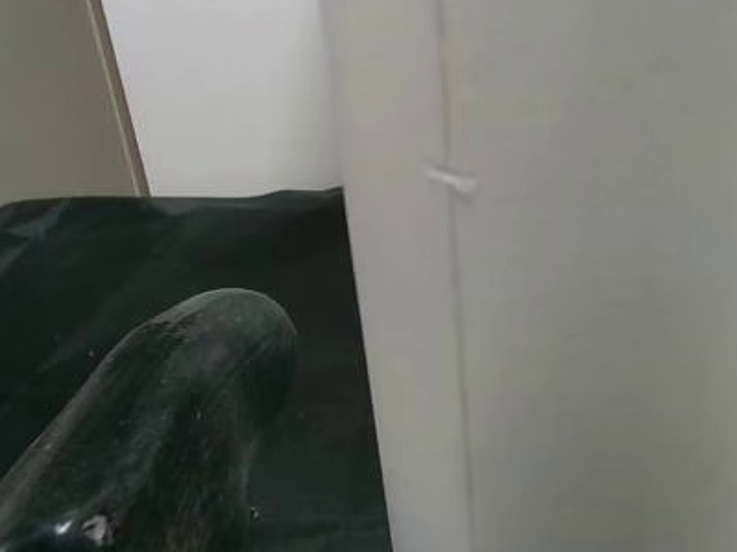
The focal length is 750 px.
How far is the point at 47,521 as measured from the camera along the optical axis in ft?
0.198

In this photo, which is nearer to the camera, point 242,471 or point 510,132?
point 510,132

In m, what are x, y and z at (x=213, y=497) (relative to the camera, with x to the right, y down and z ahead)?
(-0.014, 0.020, 0.072)

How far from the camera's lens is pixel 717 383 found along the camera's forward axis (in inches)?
2.33

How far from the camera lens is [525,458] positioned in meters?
0.062

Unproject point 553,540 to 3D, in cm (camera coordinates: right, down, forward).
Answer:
(1.6, 2.3, 6.4)

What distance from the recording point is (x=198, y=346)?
0.079m

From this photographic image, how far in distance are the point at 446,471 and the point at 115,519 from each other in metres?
0.027

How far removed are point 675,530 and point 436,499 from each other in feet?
0.069

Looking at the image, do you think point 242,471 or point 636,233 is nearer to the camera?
point 636,233

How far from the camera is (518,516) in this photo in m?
0.064

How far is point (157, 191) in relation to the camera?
66.2 cm

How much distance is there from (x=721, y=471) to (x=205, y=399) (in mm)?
48

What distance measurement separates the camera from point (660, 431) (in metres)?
0.060

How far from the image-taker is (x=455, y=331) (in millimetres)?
60

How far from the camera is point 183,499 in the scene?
0.068 metres

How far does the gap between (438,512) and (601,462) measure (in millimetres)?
17

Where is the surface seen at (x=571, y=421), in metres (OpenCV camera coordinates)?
(0.016, 0.012, 0.060)
